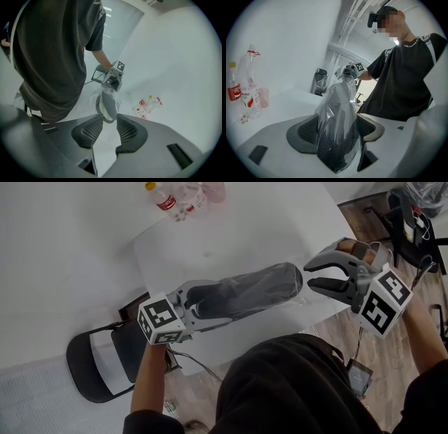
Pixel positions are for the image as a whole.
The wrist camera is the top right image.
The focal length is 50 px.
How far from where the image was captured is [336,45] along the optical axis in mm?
1555

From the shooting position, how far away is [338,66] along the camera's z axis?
2.132 metres

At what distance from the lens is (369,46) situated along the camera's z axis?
1.778 meters

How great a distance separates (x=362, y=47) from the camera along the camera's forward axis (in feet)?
5.980

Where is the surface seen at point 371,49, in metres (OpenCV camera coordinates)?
(1.552, -1.791, 1.821)

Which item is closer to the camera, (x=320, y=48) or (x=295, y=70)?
(x=295, y=70)

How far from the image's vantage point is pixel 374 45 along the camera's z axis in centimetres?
173.8

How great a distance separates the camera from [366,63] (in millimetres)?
1859

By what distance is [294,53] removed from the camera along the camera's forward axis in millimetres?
337

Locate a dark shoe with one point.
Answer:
[337,139]

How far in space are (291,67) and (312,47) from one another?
1.632 ft

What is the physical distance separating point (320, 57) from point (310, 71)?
638 mm

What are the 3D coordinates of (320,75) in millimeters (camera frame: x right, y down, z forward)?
(-505, -420, 1542)

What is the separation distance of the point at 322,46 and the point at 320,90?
1086 mm

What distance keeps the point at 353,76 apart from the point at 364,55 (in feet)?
7.801

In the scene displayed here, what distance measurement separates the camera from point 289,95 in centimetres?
37.2

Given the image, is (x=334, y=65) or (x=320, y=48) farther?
(x=334, y=65)

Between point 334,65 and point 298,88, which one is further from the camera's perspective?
point 334,65
